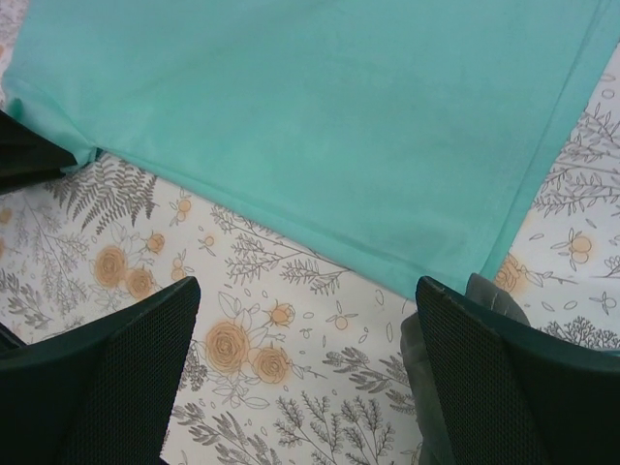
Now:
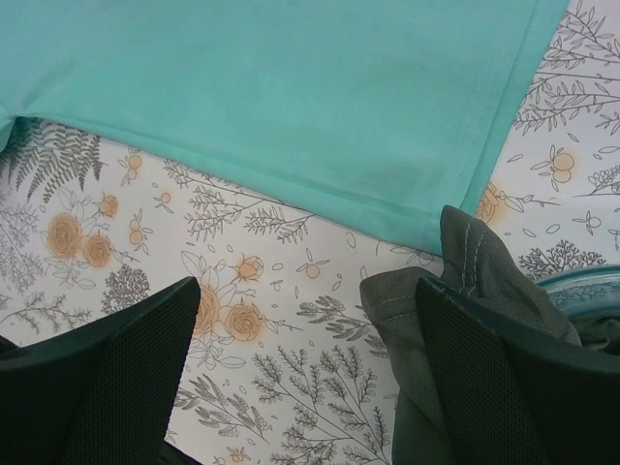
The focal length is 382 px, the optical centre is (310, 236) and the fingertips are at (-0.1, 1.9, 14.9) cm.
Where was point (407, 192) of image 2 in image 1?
[431, 256]
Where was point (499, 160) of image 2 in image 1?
[518, 236]
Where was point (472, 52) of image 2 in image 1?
[498, 139]
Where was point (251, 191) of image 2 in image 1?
[290, 243]
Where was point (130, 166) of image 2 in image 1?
[180, 209]
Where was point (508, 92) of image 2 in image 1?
[528, 177]
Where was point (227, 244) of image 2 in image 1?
[262, 290]
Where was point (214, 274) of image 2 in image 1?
[247, 316]
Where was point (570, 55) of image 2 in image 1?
[588, 151]
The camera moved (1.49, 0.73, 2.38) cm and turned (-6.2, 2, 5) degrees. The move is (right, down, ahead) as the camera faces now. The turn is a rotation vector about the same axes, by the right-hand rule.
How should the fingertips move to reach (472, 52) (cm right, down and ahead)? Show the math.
In image 1: (498, 139)
Lens distortion: small
Corrected for the turn = (498, 139) rotated by (6.2, -2, -5) degrees = (477, 80)
Parallax in y = 80 − 52 = 28 px
Pixels from centre = 80 − 236 = -156 px
Depth = (focal length × move down − pixels from centre × move ahead) ÷ parallax = (382 × 0.73 − (-156) × 2.38) ÷ 28 = (278.86 − (-371.28)) ÷ 28 = 650.14 ÷ 28 = 23.2 cm
Right of the camera ≈ 10.0 cm
Down from the camera ≈ -11.3 cm
From the fingertips = (right, down, depth) − fingertips = (10.0, -11.3, 23.2) − (-0.1, 1.9, 14.9) = (10.1, -13.2, 8.3) cm
Between the fingers? no
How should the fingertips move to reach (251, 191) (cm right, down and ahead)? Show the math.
In image 1: (290, 243)
Lens distortion: small
Corrected for the turn = (290, 243) rotated by (6.2, -2, -5) degrees = (275, 204)
Parallax in x = 275 − 251 = 24 px
Pixels from centre = 275 − 310 = -35 px
Depth = (focal length × move right − pixels from centre × move ahead) ÷ parallax = (382 × 1.49 − (-35) × 2.38) ÷ 24 = (569.18 − (-83.3)) ÷ 24 = 652.48 ÷ 24 = 27.2 cm
Right of the camera = (x − centre x) × depth ÷ focal length = (251 − 310) × 27.2 ÷ 382 = -4.2 cm
Down from the camera = (y − centre y) × depth ÷ focal length = (191 − 236) × 27.2 ÷ 382 = -3.2 cm
From the fingertips = (right, down, depth) − fingertips = (-4.2, -3.2, 27.2) − (-0.1, 1.9, 14.9) = (-4.1, -5.1, 12.3) cm
Between the fingers? no
